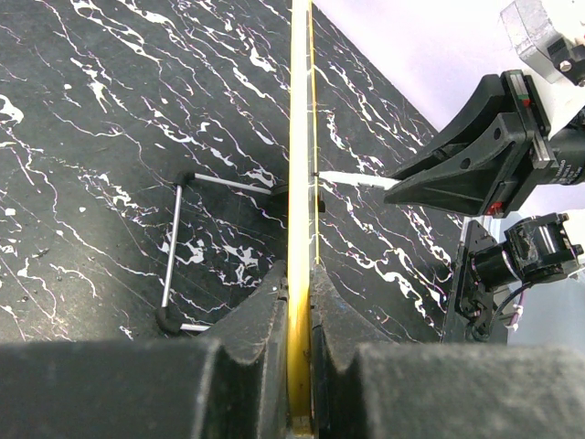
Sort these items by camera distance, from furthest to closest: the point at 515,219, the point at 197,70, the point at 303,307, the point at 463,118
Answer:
the point at 515,219 → the point at 197,70 → the point at 463,118 → the point at 303,307

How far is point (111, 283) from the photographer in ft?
1.049

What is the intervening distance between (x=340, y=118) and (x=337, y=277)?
25.7 centimetres

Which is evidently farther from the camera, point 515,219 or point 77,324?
point 515,219

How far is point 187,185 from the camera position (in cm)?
39.6

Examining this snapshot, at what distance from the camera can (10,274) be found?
285mm

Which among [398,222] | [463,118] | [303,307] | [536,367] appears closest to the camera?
[536,367]

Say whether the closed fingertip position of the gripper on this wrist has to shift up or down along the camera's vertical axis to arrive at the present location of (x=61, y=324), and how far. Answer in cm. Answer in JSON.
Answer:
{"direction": "down", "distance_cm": 5.7}

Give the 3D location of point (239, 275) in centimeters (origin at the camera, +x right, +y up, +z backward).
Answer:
(-5.1, -5.5, -38.5)

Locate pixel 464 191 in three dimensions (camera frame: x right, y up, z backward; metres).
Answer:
(0.134, 0.022, -0.303)

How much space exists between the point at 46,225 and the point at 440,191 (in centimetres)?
31.1

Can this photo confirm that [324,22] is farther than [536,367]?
Yes

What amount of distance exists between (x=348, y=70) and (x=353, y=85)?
0.102 ft

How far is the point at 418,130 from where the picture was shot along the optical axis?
707 millimetres

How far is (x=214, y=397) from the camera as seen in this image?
0.118ft

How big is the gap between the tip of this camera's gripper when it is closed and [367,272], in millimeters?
351

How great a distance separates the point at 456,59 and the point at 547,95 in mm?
509

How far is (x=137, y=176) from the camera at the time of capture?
371 mm

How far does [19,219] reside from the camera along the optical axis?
303mm

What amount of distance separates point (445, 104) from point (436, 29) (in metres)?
0.137

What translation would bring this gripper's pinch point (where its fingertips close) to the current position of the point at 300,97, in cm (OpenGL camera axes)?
(0.1, 6.5, 0.0)

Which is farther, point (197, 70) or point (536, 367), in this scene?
point (197, 70)

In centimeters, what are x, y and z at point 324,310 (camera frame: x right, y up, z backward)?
(0.8, -2.2, -9.4)

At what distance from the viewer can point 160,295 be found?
33.6cm

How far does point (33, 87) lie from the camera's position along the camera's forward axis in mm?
353

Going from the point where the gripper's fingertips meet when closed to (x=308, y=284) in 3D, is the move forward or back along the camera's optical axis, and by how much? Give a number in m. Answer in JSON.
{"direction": "back", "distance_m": 0.034}

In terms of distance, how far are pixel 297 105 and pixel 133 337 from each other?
247mm
